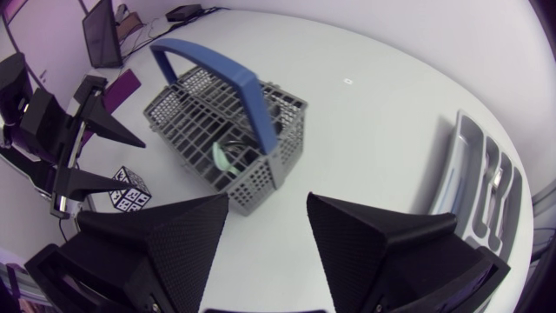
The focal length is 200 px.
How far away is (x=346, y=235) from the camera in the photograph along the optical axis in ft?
0.228

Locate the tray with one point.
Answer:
[456, 166]

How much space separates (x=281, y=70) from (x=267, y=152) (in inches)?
12.49

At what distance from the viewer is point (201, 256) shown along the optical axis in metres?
0.077

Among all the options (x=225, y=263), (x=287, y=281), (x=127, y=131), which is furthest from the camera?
(x=225, y=263)

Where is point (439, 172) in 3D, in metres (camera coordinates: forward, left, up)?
(0.267, -0.316, -0.049)

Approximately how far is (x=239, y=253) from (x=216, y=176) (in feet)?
0.466

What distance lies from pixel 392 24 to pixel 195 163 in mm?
639

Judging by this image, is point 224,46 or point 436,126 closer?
point 436,126

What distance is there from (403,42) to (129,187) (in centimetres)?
73.0

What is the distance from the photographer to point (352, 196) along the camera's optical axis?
0.280 meters

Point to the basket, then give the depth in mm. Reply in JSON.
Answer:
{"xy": [227, 139], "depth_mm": 221}

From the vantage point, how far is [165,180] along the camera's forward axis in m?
0.339

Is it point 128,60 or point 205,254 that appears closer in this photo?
point 205,254

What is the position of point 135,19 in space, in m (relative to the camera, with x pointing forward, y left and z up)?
(1.471, 1.506, 1.416)

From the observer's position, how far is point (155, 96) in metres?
0.489

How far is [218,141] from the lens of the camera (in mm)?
220

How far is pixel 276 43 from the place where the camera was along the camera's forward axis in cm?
52.9

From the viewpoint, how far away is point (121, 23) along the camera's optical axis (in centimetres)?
129.3
